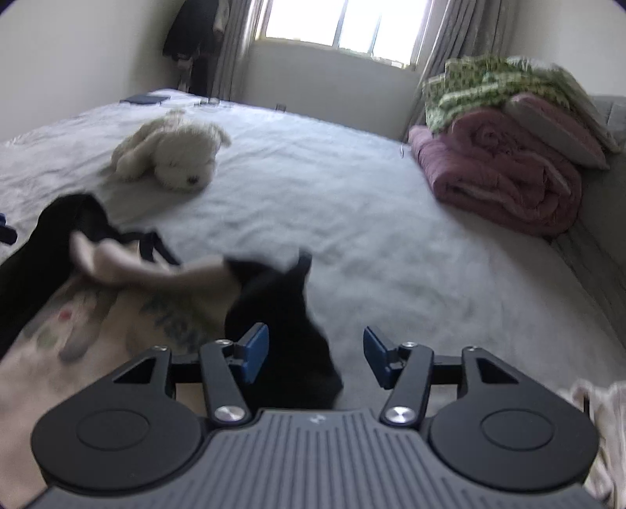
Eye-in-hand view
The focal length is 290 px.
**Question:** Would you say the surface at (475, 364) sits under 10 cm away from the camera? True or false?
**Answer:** True.

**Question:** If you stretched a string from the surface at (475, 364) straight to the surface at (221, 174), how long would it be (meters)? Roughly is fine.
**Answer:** About 0.57 m.

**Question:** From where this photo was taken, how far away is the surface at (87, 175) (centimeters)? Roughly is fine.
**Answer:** About 44 cm.

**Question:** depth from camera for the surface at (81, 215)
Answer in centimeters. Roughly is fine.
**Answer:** About 26 cm.

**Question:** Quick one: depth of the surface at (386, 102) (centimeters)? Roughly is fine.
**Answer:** About 203 cm.

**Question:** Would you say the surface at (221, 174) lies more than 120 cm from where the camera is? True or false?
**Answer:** False.

